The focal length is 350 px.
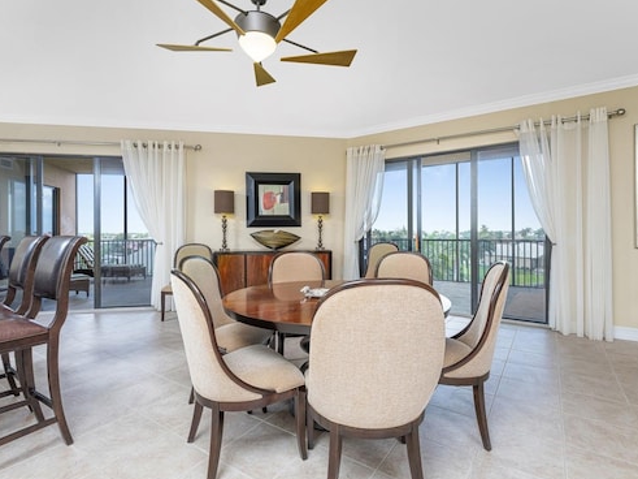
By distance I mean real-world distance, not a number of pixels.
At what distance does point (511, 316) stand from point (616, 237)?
4.52ft

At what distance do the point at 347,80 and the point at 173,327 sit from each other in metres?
3.27

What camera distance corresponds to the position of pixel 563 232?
3.67 meters

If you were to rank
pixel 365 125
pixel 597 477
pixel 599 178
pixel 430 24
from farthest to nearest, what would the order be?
pixel 365 125 > pixel 599 178 > pixel 430 24 > pixel 597 477

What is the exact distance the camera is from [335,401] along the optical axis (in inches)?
51.2

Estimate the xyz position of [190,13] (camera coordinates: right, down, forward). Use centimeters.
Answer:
(-89, -156, 245)

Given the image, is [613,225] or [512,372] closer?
[512,372]

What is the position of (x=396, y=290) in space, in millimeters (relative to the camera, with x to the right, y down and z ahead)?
(257, 167, 1159)

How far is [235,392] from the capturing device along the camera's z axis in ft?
4.96

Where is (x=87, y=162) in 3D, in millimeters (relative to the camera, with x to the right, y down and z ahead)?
(-3156, -1063, 4888)

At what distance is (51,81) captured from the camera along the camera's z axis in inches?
138

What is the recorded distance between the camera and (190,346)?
1536 millimetres

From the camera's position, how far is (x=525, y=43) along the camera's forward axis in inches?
109

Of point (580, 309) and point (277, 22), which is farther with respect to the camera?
point (580, 309)

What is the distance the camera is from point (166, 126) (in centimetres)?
482

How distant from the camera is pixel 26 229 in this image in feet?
15.3

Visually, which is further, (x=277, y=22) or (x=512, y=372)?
(x=512, y=372)

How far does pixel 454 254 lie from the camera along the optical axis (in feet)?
16.3

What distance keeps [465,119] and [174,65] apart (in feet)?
10.8

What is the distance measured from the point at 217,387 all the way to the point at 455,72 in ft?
10.8

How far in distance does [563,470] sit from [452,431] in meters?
0.51

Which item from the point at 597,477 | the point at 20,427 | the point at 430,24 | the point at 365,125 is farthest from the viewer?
the point at 365,125

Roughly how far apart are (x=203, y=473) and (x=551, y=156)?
13.5ft
